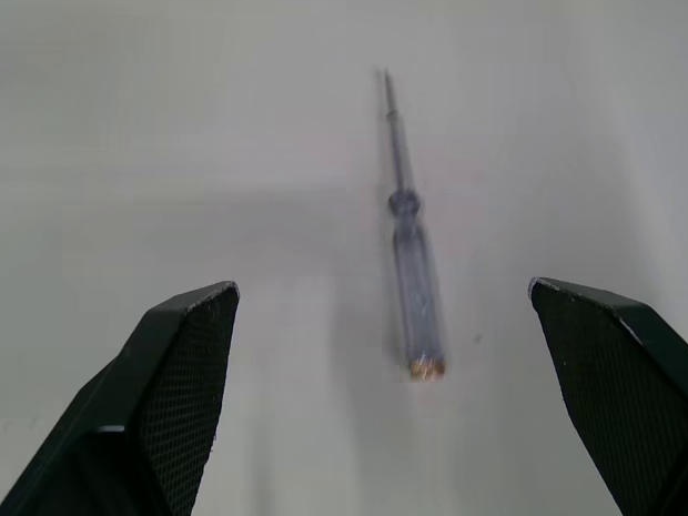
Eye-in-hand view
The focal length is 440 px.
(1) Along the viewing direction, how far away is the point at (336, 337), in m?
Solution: The depth is 0.161 meters.
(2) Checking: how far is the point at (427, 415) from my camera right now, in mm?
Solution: Approximately 156 millimeters.
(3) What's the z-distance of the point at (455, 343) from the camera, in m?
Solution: About 0.164 meters.
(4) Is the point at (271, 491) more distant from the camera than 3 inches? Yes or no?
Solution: Yes
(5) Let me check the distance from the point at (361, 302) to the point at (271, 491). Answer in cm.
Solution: It comes to 7.1 centimeters.
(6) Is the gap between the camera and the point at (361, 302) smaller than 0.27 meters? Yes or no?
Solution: Yes
